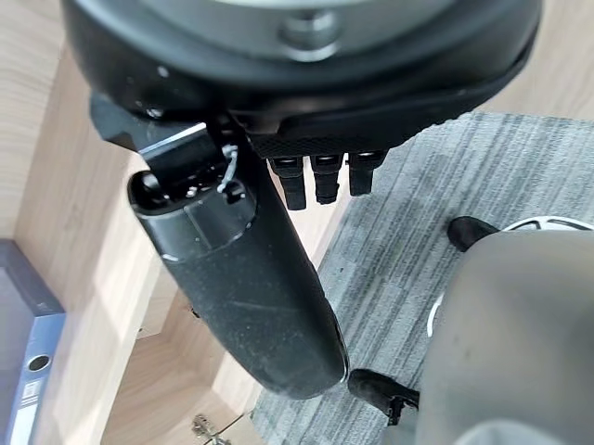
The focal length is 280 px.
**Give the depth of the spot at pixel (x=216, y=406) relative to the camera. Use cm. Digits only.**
67.4

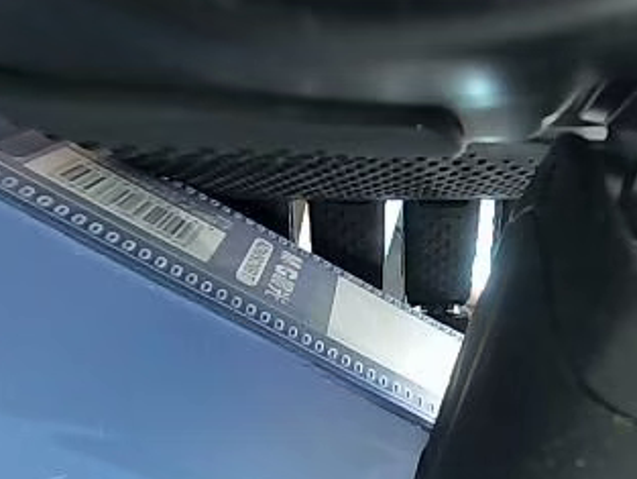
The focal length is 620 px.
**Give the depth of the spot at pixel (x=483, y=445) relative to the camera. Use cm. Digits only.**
6.0

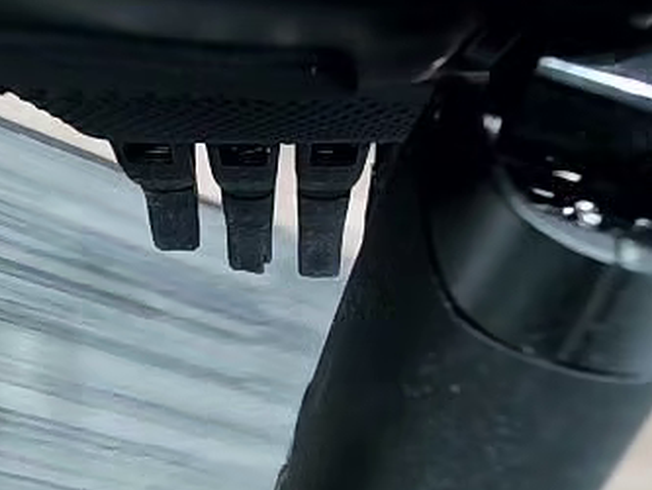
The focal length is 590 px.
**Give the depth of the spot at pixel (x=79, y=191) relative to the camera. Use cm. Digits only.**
61.8

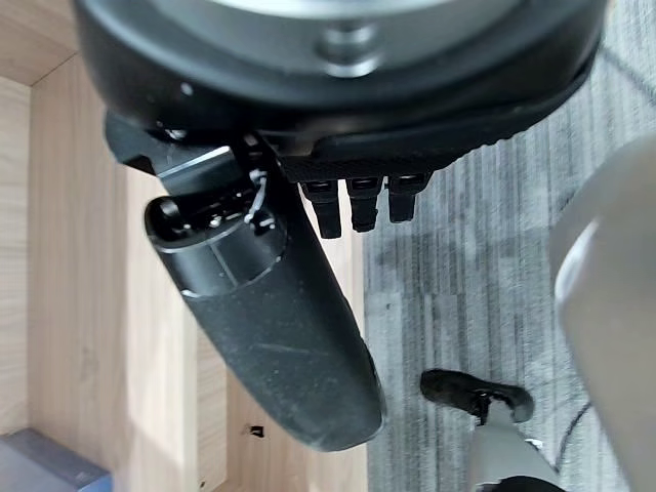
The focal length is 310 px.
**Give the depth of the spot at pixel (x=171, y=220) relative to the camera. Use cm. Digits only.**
6.2

